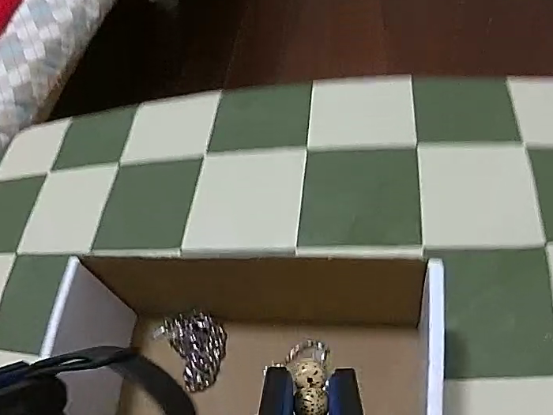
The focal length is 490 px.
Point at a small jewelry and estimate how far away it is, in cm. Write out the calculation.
Position in the image: (196, 336)
Edges: (181, 357), (225, 330)
Span in pixels = √((225 − 181)² + (357 − 330)²) = 52 px
Actual span ≈ 2.9 cm
Depth = focal length × actual span ÷ span in pixels = 490 × 2.9 ÷ 52 = 27.3 cm
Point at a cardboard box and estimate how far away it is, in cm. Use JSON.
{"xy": [376, 311], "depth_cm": 23.8}
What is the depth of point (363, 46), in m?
1.028
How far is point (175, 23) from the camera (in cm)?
121.6
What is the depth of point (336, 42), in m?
1.049
